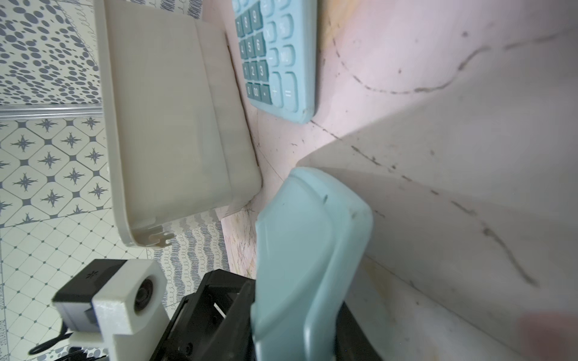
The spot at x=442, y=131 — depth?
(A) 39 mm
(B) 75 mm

B

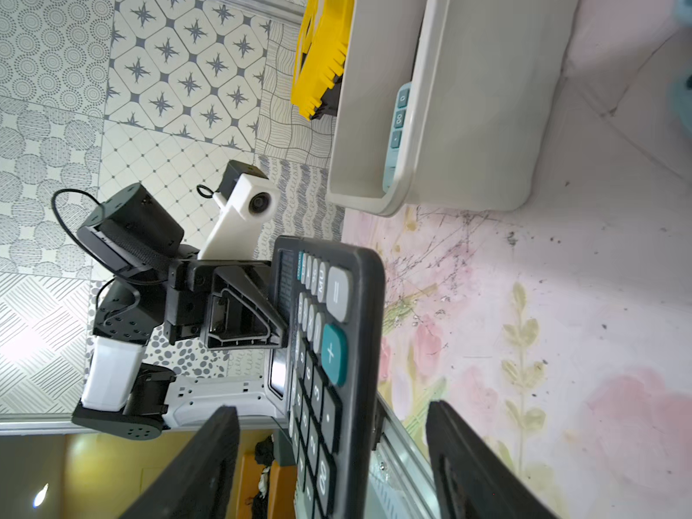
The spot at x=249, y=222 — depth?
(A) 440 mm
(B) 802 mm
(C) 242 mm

C

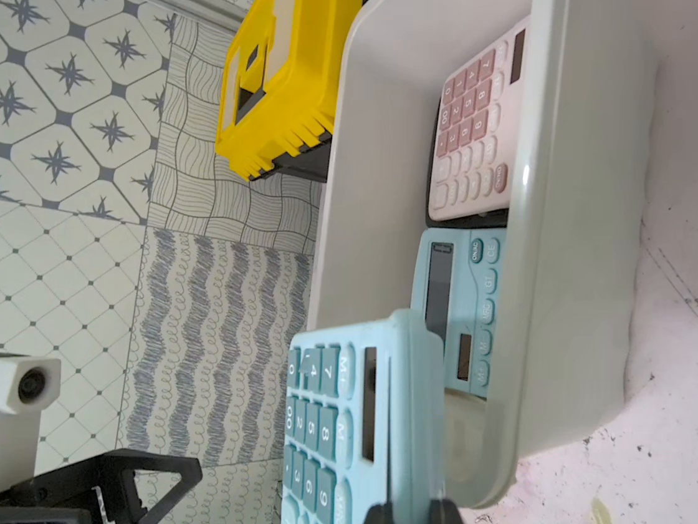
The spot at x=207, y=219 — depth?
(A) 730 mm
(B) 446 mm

A

